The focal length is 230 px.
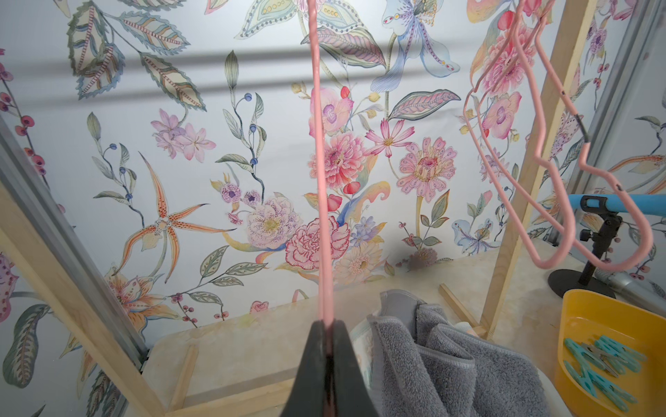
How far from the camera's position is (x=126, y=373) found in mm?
315

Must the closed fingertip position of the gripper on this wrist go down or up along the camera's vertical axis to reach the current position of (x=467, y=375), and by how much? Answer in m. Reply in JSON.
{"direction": "down", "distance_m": 0.125}

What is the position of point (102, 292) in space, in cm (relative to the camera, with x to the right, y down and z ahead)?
(-44.4, 16.3, 45.5)

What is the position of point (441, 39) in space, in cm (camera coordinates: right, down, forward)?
(21.0, -28.8, 43.9)

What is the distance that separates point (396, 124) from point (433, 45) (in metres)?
0.144

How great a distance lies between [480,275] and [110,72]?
33.91 inches

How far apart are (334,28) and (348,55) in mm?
44

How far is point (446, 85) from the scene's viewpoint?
0.475m

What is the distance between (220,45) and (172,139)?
6.49 inches

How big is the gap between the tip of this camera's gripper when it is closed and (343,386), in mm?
32

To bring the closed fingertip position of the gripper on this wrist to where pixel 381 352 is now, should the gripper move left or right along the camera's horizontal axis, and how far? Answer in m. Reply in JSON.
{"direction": "right", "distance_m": 0.073}

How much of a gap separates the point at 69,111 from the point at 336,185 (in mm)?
445

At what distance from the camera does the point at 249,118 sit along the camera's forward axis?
16.24 inches

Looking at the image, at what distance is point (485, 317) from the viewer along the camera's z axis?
445 millimetres

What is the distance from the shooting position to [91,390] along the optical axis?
43.3 centimetres

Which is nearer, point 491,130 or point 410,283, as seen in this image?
point 491,130

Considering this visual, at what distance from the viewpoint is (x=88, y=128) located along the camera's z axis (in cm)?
36.4

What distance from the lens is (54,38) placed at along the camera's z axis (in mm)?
318

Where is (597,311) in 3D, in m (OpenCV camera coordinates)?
(0.545, 0.206, 0.475)

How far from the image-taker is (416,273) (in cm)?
65.2

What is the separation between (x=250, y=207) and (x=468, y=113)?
0.505m

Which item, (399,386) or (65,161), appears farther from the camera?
(65,161)

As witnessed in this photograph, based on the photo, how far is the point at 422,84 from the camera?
0.463 meters

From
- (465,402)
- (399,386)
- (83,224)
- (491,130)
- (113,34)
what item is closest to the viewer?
(465,402)

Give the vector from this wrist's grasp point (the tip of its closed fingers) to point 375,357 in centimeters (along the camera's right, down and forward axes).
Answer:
(6.5, 15.5, 23.7)

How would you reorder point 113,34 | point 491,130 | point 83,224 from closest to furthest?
point 113,34 → point 83,224 → point 491,130

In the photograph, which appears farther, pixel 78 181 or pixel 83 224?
pixel 83 224
